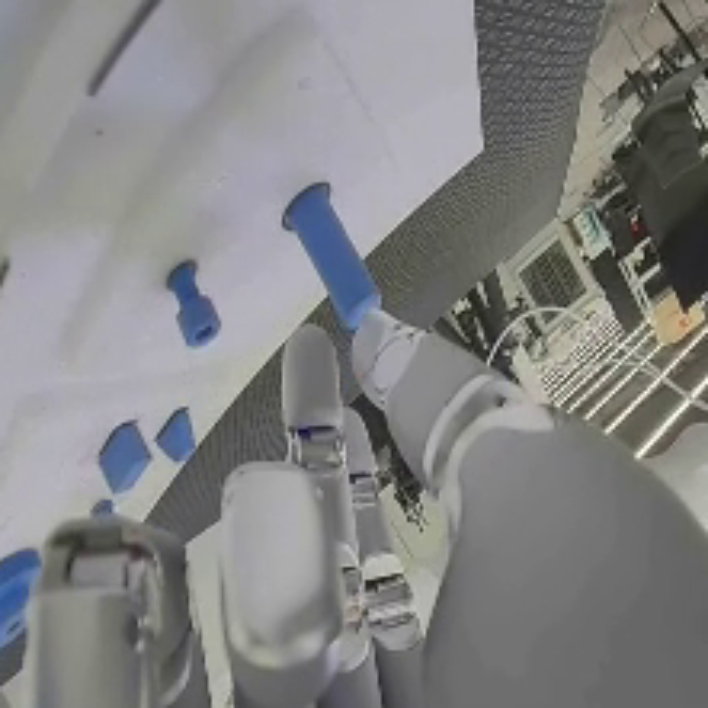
Between point (x=610, y=104) and point (x=687, y=241), the one lying at greater depth is point (x=687, y=241).
Comparing point (x=543, y=24) and point (x=523, y=200), the more distant object is point (x=523, y=200).
Looking through the camera, point (x=232, y=357) is about 0.225 m away.
